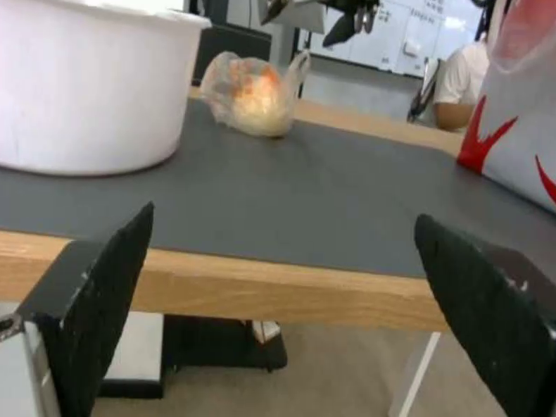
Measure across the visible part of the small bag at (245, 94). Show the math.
Physical span ≈ 12.0 cm
Endpoints: (201, 95), (298, 94)
Span in pixels = √((298 − 201)² + (95 − 94)²) = 97 px
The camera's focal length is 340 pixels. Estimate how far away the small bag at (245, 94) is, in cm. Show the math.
Depth = focal length × physical span ÷ span in pixels = 340 × 12.0 ÷ 97 = 42.1 cm
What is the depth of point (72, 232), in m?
0.196
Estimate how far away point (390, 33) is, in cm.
286.0
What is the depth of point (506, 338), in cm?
8.6
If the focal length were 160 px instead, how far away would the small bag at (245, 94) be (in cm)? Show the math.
Depth = focal length × physical span ÷ span in pixels = 160 × 12.0 ÷ 97 = 19.8 cm
